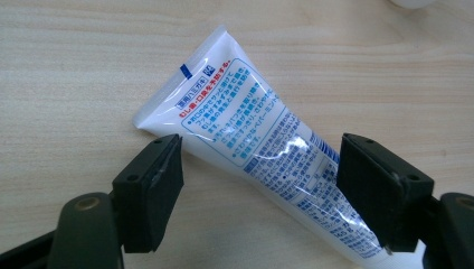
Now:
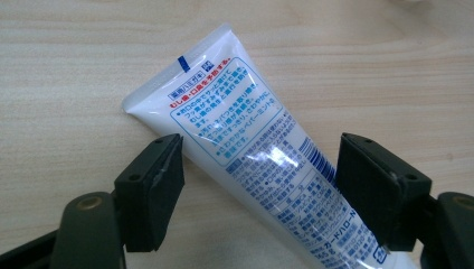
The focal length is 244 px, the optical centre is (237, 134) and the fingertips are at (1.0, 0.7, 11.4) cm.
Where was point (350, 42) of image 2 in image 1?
[354, 43]
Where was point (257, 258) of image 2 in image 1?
[267, 242]
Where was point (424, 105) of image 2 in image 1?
[420, 104]
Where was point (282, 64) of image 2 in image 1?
[294, 60]
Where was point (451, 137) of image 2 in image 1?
[444, 134]
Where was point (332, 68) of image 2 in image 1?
[338, 67]
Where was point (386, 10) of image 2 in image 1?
[386, 15]
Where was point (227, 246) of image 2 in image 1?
[235, 233]
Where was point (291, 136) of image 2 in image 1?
[300, 129]
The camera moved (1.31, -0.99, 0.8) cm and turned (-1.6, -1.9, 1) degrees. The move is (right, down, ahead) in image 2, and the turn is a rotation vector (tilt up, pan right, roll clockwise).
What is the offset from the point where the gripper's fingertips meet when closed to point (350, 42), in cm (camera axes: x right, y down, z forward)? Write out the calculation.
In image 1: (354, 43)
Lens distortion: small
Corrected for the turn = (354, 43) rotated by (1.6, 1.9, -1) degrees = (364, 31)
Shift in x = 364 - 350 = 14 px
Pixels from centre = 364 - 237 = 127 px
Depth = (focal length * move right - pixels from centre * move ahead) / shift = (244 * 1.31 - 127 * 0.8) / 14 = (319.64 - 101.6) / 14 = 218.04 / 14 = 15.6 cm
Right of the camera = (x - centre x) * depth / focal length = (350 - 237) * 15.6 / 244 = 7.2 cm
Down from the camera = (y - centre y) * depth / focal length = (42 - 134) * 15.6 / 244 = -5.9 cm
Offset = (right, down, depth) - fingertips = (7.2, -5.9, 15.6) - (1.0, 0.7, 11.4) = (6.2, -6.6, 4.2) cm
Would closing now pinch that exact spot? no
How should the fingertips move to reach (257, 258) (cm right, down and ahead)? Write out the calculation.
In image 1: (267, 242)
Lens distortion: small
Corrected for the turn = (267, 242) rotated by (1.6, 1.9, -1) degrees = (277, 234)
Shift in y = 234 - 258 = -24 px
Pixels from centre = 234 - 134 = 100 px
Depth = (focal length * move down - pixels from centre * move ahead) / shift = (244 * (-0.99) - 100 * 0.8) / (-24) = (-241.56 - 80) / (-24) = -321.56 / (-24) = 13.4 cm
Right of the camera = (x - centre x) * depth / focal length = (257 - 237) * 13.4 / 244 = 1.1 cm
Down from the camera = (y - centre y) * depth / focal length = (258 - 134) * 13.4 / 244 = 6.8 cm
Offset = (right, down, depth) - fingertips = (1.1, 6.8, 13.4) - (1.0, 0.7, 11.4) = (0.1, 6.1, 2.0) cm
Would closing now pinch that exact spot? no
